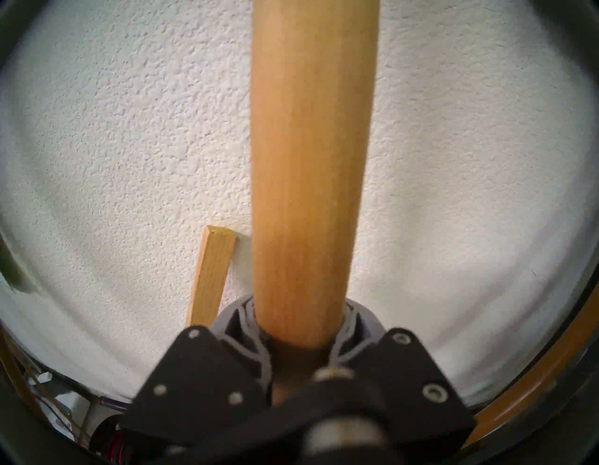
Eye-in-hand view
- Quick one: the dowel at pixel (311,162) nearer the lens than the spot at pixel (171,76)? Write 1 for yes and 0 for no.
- 1
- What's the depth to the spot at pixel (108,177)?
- 14.9cm
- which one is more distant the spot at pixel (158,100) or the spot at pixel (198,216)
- the spot at pixel (198,216)
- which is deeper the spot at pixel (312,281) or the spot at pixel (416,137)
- the spot at pixel (416,137)
